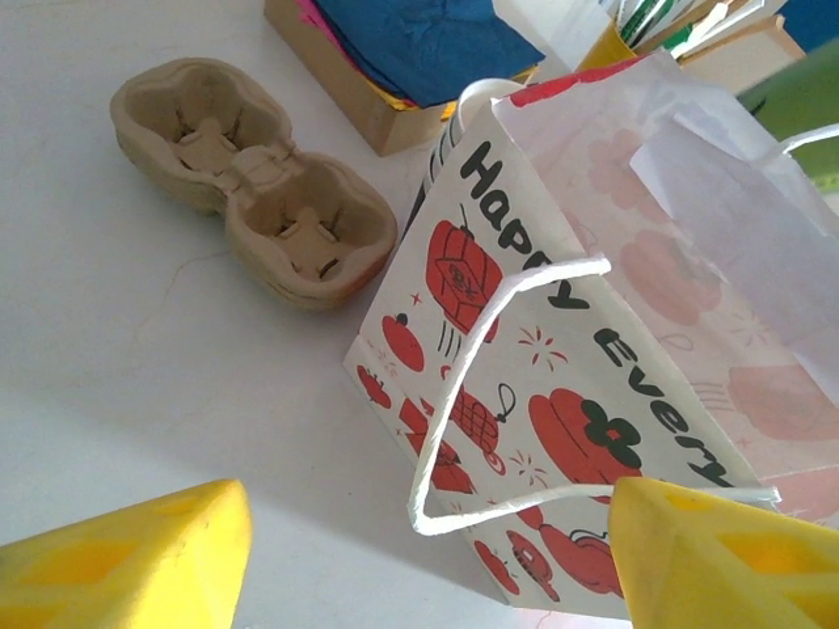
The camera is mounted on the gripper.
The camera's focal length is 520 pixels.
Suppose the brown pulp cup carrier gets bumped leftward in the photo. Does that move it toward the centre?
no
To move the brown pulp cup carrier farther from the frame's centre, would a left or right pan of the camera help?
right
